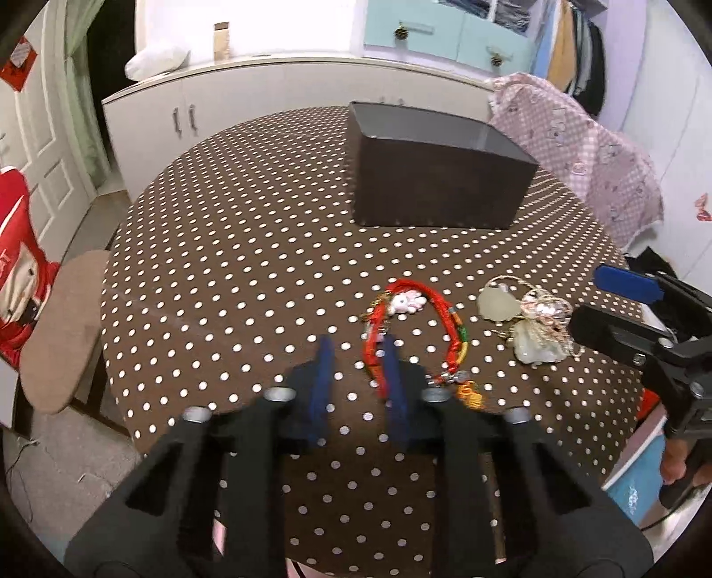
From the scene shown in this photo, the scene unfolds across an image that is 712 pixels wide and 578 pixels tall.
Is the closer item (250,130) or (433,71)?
(250,130)

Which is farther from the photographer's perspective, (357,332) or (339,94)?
(339,94)

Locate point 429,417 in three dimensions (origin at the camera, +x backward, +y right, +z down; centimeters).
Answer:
(-7.0, 2.1, 4.1)

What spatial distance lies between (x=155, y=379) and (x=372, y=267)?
0.459ft

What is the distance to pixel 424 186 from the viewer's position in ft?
0.562

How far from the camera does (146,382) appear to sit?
3.93 inches

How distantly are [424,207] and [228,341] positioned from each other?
15.1 cm

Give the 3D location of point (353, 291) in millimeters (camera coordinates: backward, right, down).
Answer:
(-153, -2, 9)

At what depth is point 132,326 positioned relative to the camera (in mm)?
118

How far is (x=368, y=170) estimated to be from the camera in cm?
15.9

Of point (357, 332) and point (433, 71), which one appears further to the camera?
point (433, 71)

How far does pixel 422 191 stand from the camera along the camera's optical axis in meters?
0.174

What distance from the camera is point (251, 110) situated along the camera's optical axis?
77.4 centimetres

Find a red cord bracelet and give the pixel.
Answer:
(445,311)

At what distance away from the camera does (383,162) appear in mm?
155

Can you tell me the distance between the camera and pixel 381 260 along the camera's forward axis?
171 mm

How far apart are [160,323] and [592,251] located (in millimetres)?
379

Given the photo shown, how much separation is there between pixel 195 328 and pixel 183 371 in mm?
25
